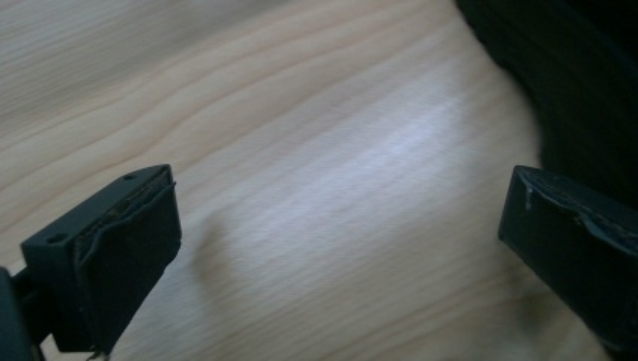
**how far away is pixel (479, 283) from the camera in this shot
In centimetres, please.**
9.8 centimetres

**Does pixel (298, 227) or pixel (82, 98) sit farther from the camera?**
pixel (82, 98)

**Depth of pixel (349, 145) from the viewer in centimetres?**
11.7 centimetres

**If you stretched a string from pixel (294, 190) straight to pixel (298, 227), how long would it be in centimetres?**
1.3 centimetres

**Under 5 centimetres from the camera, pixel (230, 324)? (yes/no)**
no

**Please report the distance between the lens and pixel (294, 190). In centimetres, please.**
11.2 centimetres

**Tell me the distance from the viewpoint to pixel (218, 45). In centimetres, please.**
13.6 centimetres

